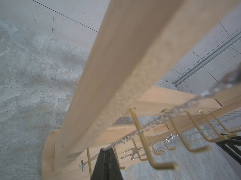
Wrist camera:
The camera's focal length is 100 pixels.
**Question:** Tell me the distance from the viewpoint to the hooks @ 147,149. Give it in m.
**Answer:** 0.054 m

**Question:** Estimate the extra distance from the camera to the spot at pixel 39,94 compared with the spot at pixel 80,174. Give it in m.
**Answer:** 0.033 m

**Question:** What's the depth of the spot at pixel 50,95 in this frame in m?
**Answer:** 0.205 m

